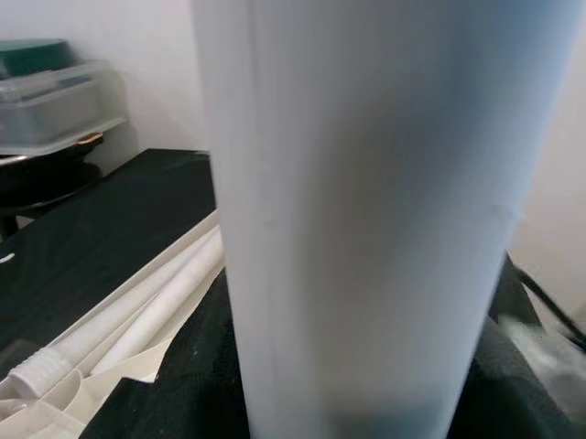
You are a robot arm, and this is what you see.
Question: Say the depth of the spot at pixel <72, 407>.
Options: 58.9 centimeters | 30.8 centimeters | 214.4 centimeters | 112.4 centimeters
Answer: 30.8 centimeters

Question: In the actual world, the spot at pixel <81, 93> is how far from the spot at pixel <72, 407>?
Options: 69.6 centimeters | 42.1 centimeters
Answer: 69.6 centimeters

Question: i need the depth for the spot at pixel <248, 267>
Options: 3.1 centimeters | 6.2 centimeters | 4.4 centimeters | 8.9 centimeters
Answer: 6.2 centimeters

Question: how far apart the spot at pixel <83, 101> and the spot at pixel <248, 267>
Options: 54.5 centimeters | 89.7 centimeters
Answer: 89.7 centimeters

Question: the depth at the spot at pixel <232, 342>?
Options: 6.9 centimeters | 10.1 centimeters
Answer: 6.9 centimeters

